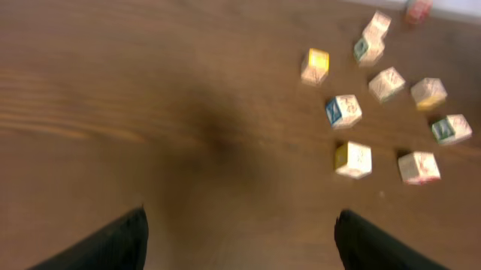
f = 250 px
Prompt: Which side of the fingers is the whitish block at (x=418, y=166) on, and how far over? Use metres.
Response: right 0.217

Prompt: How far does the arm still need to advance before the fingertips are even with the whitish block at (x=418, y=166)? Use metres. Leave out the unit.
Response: 0.180

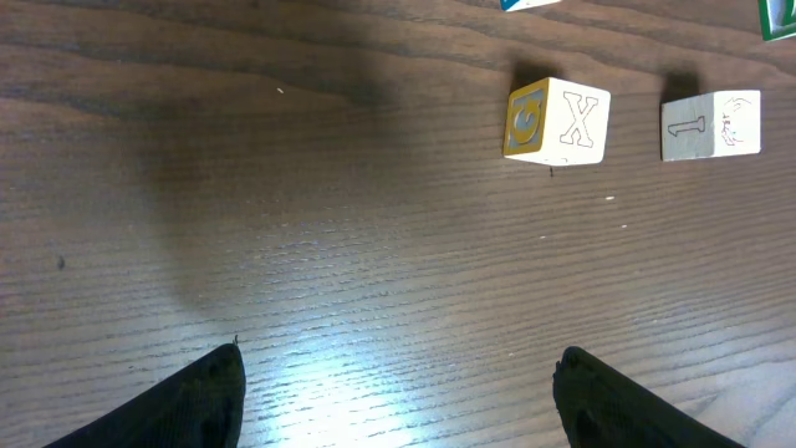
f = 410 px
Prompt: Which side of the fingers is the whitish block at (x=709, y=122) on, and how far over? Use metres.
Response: right 0.146

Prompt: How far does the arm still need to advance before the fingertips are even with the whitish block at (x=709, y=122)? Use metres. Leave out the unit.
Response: 0.120

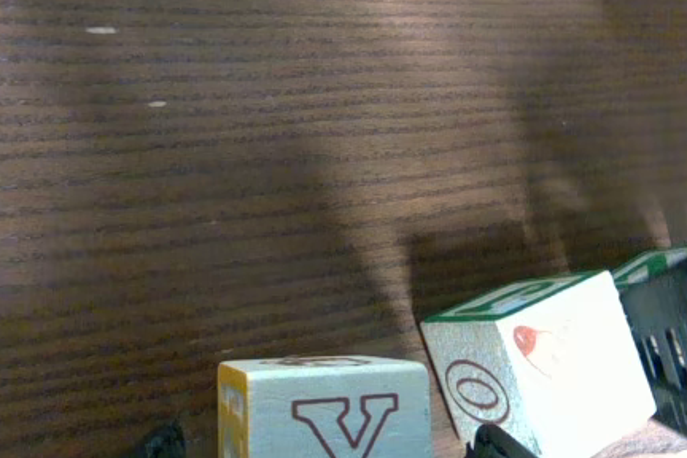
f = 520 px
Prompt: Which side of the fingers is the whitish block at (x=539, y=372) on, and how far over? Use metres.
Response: right 0.040

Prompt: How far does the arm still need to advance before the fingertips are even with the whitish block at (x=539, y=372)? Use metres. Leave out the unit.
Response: 0.006

